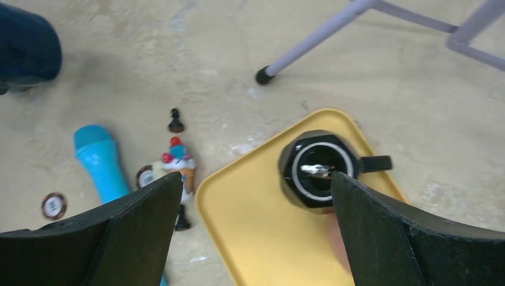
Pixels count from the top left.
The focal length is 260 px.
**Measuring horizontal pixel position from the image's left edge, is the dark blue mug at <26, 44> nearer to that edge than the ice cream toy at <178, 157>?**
yes

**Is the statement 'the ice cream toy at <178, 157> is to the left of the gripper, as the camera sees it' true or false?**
true

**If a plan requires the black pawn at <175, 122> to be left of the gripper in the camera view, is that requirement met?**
yes

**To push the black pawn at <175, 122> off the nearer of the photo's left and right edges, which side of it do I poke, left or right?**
right

